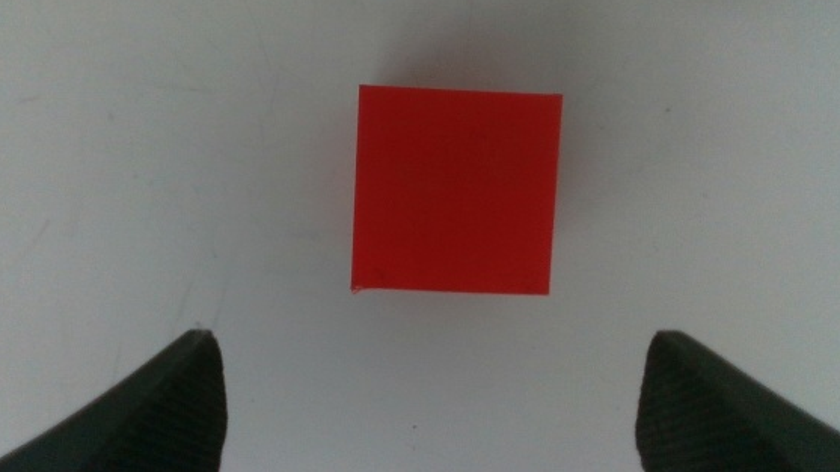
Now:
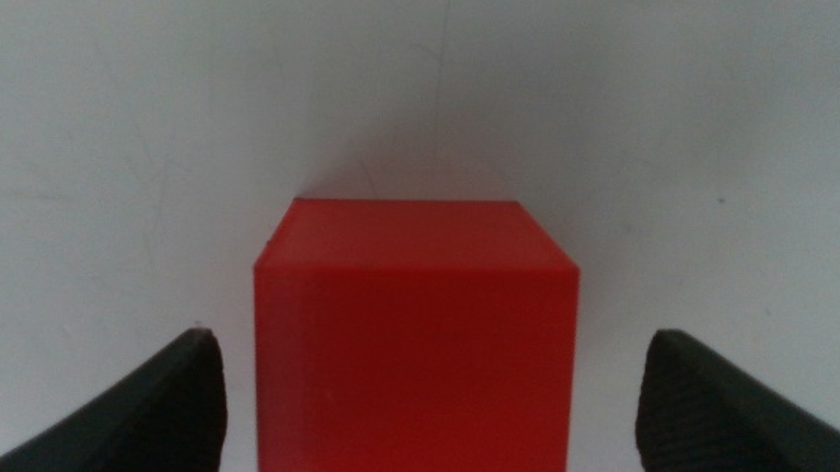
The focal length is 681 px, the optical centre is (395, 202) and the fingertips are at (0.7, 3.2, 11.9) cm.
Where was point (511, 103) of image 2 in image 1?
[519, 35]
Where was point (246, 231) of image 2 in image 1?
[332, 121]
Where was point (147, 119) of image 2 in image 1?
[268, 38]
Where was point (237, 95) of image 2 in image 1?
[331, 23]
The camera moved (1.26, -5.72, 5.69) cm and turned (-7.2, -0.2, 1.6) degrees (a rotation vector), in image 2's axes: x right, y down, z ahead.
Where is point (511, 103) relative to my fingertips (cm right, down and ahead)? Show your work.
Same point in image 1: (519, 35)
Lens distortion: small
Without the rotation = (519, 35) rotated by (7.2, 0.2, -1.6) degrees = (520, -63)
Parallax in y = -63 - 103 = -166 px
Pixels from centre = -63 - 202 = -265 px
Depth = (focal length × move down - pixels from centre × move ahead) / parallax = (681 × (-5.72) - (-265) × 5.69) / (-166) = (-3895.32 - (-1507.85)) / (-166) = -2387.47 / (-166) = 14.4 cm
Right of the camera = (x - centre x) × depth / focal length = (511 - 395) × 14.4 / 681 = 2.5 cm
Down from the camera = (y - centre y) × depth / focal length = (103 - 202) × 14.4 / 681 = -2.1 cm
From the fingertips = (right, down, depth) - fingertips = (2.5, -2.1, 14.4) - (0.7, 3.2, 11.9) = (1.8, -5.3, 2.5) cm
Between the fingers? no
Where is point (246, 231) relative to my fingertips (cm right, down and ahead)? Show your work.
Same point in image 1: (332, 121)
Lens distortion: small
Without the rotation = (332, 121) rotated by (7.2, 0.2, -1.6) degrees = (329, 34)
Parallax in y = 34 - 231 = -197 px
Pixels from centre = 34 - 202 = -168 px
Depth = (focal length × move down - pixels from centre × move ahead) / parallax = (681 × (-5.72) - (-168) × 5.69) / (-197) = (-3895.32 - (-955.92)) / (-197) = -2939.4 / (-197) = 14.9 cm
Right of the camera = (x - centre x) × depth / focal length = (246 - 395) × 14.9 / 681 = -3.3 cm
Down from the camera = (y - centre y) × depth / focal length = (231 - 202) × 14.9 / 681 = 0.6 cm
From the fingertips = (right, down, depth) - fingertips = (-3.3, 0.6, 14.9) - (0.7, 3.2, 11.9) = (-4.0, -2.6, 3.0) cm
Between the fingers? no
